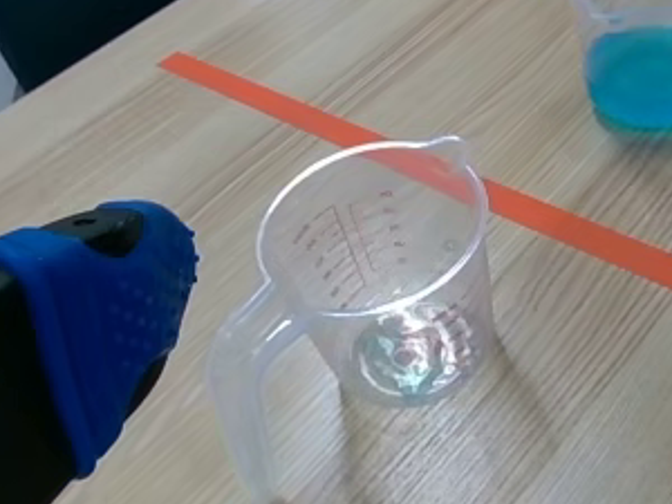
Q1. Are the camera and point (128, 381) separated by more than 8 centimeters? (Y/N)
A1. Y

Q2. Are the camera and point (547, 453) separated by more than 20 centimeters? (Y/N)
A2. Y

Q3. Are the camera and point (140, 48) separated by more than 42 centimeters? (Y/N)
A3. Y

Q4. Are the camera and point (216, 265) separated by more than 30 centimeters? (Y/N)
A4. Y

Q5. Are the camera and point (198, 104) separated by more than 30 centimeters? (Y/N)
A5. Y

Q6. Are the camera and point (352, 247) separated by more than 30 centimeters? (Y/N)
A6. Y

